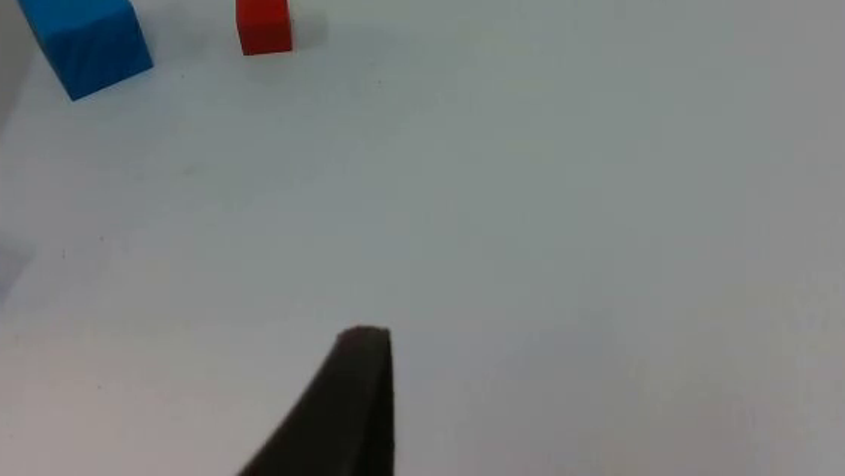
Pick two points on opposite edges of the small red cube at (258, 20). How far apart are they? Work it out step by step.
True size ≈ 3.0 cm
Endpoints: (236, 23), (288, 18)
Size in pixels = √((288 - 236)² + (23 - 18)²) = 52 px
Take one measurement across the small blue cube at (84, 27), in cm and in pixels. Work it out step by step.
True size ≈ 5.0 cm
Endpoints: (41, 46), (130, 7)
Size in pixels = √((130 - 41)² + (46 - 7)²) = 97 px
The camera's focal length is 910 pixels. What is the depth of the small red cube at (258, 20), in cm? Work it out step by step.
Distance from the camera = focal length · true size / size in pixels = 910 · 3.0 / 52 = 52.5 cm
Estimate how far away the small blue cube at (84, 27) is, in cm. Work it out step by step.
Distance from the camera = focal length · true size / size in pixels = 910 · 5.0 / 97 = 46.9 cm
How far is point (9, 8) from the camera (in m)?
0.57
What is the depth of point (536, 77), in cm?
54.1
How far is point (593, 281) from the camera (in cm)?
45.2
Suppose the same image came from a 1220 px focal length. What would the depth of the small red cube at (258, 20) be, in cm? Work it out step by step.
Distance from the camera = focal length · true size / size in pixels = 1220 · 3.0 / 52 = 70.4 cm
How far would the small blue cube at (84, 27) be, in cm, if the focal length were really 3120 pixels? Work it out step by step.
Distance from the camera = focal length · true size / size in pixels = 3120 · 5.0 / 97 = 160.8 cm
